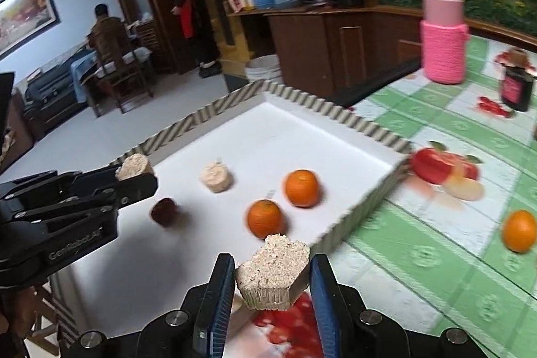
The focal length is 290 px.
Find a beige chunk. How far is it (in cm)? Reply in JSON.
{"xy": [273, 275], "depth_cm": 10.9}
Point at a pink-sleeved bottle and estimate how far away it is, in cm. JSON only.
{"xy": [444, 37], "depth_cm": 33.9}
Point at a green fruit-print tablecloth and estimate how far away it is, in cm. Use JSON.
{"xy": [452, 307], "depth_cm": 15.9}
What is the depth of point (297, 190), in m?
0.241
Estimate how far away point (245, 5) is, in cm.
162.6
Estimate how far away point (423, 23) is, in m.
0.359
